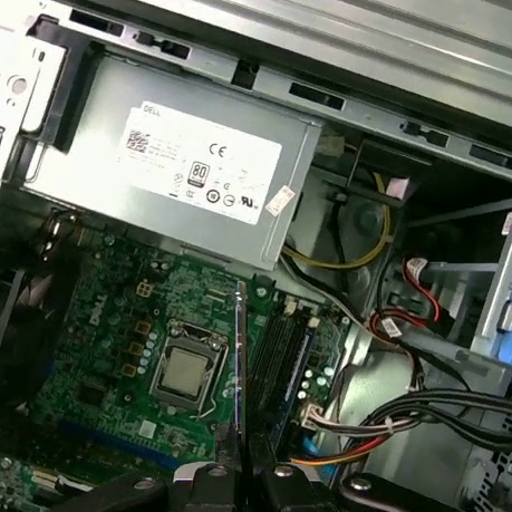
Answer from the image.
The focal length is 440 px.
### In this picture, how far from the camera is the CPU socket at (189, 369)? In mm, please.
That's 357 millimetres.

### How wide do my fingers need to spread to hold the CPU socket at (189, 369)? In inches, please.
I'd say 2.0 inches.

